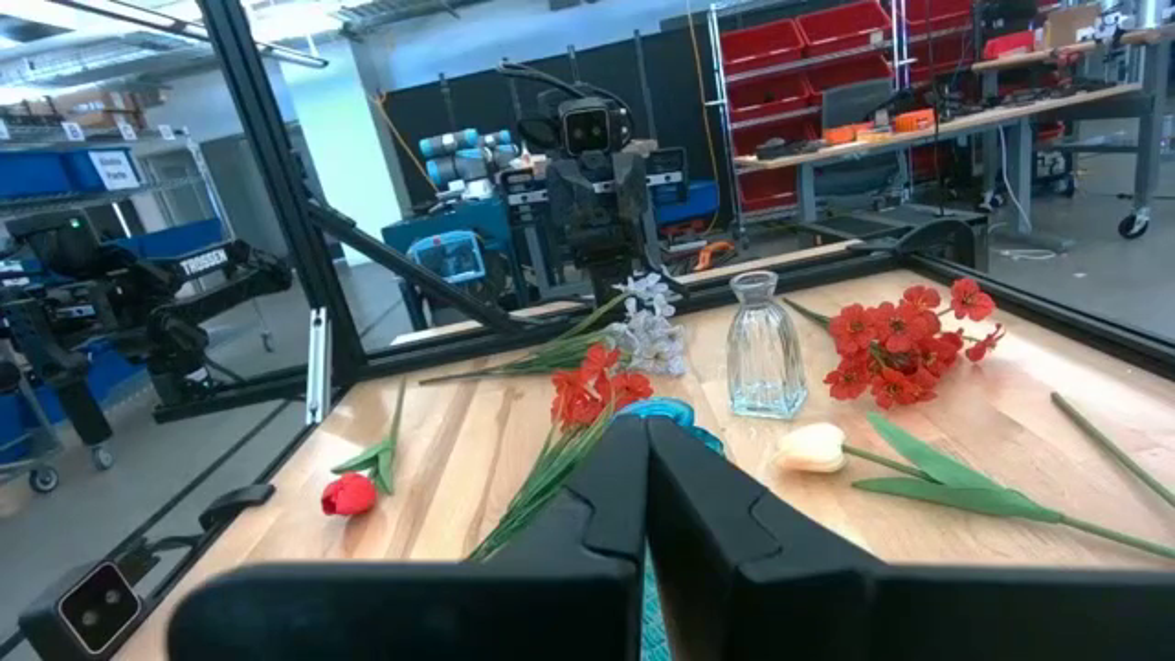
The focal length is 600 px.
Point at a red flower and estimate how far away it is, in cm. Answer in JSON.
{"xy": [349, 496], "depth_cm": 45.8}
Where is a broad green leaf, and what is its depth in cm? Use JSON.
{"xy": [1001, 502], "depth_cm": 32.3}
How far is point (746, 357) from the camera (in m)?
0.493
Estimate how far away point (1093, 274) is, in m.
2.702
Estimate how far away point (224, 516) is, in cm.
51.5
